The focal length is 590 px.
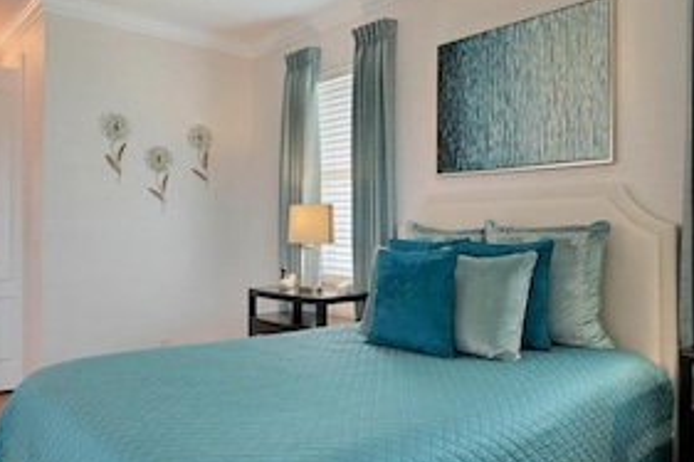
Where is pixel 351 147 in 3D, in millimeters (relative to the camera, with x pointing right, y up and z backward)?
(46, 549, -3866)

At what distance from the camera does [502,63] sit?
3012 millimetres

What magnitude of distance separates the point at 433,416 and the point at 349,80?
2987 millimetres

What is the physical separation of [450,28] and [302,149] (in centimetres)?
142

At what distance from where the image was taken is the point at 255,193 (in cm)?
491

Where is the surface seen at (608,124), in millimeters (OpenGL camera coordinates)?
(1174, 475, -2582)

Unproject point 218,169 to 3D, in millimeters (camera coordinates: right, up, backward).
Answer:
(-1000, 493, -4771)

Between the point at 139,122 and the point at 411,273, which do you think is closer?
the point at 411,273

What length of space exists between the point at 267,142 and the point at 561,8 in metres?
2.62

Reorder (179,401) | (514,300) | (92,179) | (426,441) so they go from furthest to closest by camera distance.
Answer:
(92,179) → (514,300) → (179,401) → (426,441)

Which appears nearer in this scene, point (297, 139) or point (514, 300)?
point (514, 300)

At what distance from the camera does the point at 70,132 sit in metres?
4.02

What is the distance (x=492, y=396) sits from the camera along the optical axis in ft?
5.45

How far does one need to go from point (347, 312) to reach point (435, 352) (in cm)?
184

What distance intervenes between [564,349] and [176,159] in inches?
128

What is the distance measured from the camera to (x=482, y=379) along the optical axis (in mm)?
1839

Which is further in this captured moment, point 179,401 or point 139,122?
point 139,122

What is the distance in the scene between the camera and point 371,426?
142 centimetres

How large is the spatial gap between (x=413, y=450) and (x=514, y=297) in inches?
40.6

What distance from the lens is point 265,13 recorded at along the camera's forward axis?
4.19m

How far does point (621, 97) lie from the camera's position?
256cm

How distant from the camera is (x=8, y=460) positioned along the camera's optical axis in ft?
6.30

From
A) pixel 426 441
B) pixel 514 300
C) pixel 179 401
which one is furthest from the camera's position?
pixel 514 300
